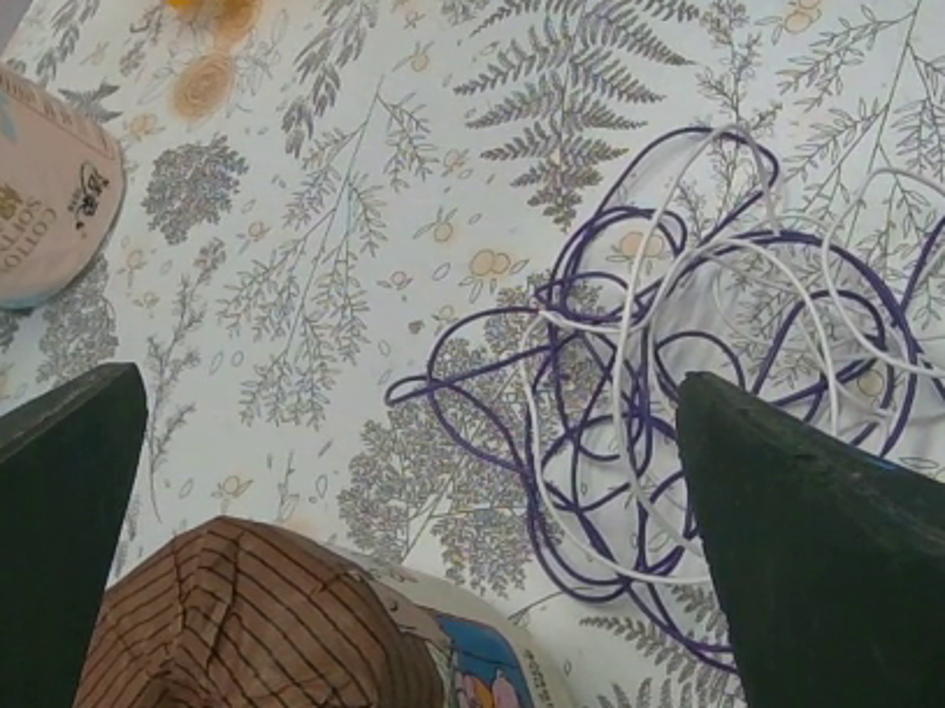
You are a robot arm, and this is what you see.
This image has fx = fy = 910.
- how far is the brown-topped cup at (x=282, y=685) away from the gripper tips
(a) 5.4 cm
(b) 9.1 cm
(c) 15.3 cm
- b
